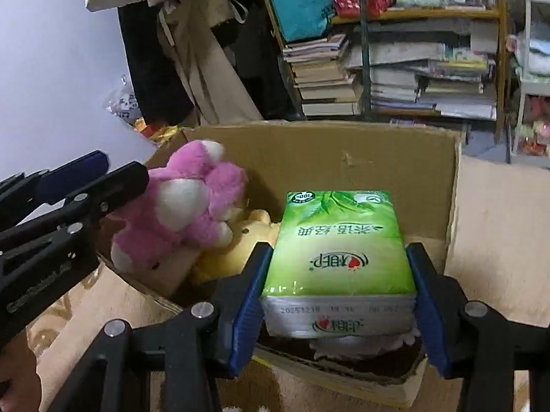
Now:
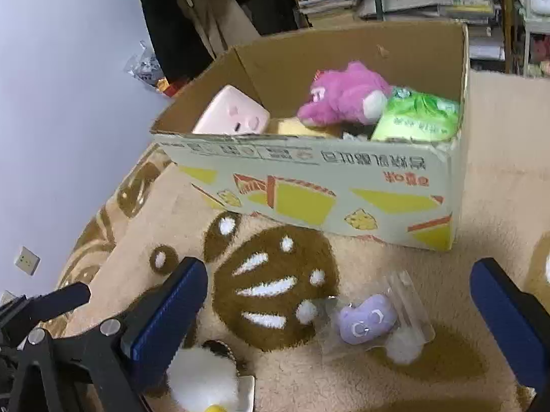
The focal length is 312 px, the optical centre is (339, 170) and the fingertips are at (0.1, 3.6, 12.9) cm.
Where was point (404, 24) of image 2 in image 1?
[379, 123]
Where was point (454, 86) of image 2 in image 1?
[440, 217]
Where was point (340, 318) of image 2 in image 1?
out of view
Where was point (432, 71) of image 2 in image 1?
[412, 189]
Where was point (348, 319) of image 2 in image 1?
out of view
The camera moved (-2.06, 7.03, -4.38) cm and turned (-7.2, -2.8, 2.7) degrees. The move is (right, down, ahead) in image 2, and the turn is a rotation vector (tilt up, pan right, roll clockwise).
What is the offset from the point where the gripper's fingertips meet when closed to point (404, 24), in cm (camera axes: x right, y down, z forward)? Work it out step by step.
Match in image 1: (379, 123)
Lens distortion: too large to triangulate
Estimated depth ≈ 23.4 cm
Right of the camera ≈ 5.4 cm
Down from the camera ≈ -12.1 cm
Offset = (right, down, depth) - fingertips = (5.4, -12.1, 23.4) - (0.1, 3.6, 12.9) = (5.3, -15.7, 10.5) cm
Between the fingers? no
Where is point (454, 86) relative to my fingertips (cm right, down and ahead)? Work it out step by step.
Match in image 1: (440, 217)
Lens distortion: too large to triangulate
Estimated depth ≈ 25.8 cm
Right of the camera ≈ 10.4 cm
Down from the camera ≈ -7.5 cm
Offset = (right, down, depth) - fingertips = (10.4, -7.5, 25.8) - (0.1, 3.6, 12.9) = (10.3, -11.1, 12.9) cm
Between the fingers? no
